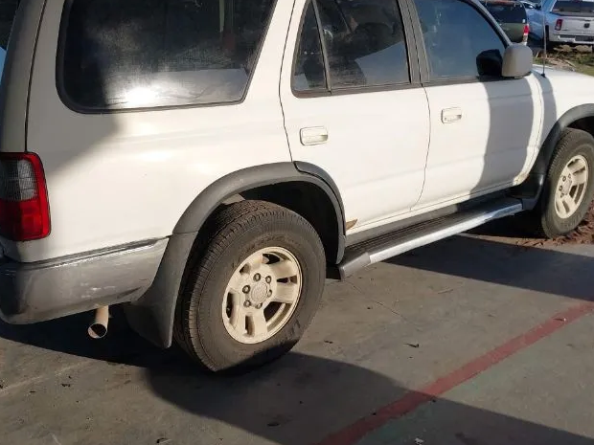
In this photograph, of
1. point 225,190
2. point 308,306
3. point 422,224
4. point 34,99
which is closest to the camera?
point 34,99

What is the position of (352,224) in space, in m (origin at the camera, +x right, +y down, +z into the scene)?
(0.30, 0.01, 3.65)

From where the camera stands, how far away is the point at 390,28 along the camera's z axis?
372 cm

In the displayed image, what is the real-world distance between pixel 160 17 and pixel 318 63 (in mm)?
893

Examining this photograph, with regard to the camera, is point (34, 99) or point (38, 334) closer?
point (34, 99)

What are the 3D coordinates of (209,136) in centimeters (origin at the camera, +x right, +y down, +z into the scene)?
(-38, -37, 283)

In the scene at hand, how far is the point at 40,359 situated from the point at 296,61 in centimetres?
203

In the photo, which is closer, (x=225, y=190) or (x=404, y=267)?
(x=225, y=190)

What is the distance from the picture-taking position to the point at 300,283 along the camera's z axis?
3388 millimetres

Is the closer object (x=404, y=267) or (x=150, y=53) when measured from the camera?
(x=150, y=53)

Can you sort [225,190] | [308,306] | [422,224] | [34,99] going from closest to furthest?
[34,99] → [225,190] → [308,306] → [422,224]

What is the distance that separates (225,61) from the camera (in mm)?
2930

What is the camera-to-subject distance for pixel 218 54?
2.91m

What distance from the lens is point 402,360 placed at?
11.5ft

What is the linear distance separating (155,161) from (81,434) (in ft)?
4.07

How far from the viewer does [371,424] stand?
2.99m

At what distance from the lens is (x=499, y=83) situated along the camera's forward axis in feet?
14.1

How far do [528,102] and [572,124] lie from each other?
3.03ft

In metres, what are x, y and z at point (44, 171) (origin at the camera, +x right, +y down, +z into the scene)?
(-0.95, -0.19, 2.43)

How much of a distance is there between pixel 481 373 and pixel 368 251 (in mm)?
858

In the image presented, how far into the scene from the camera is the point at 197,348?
3.07m

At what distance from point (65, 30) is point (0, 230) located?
815 mm

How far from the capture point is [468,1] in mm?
4227
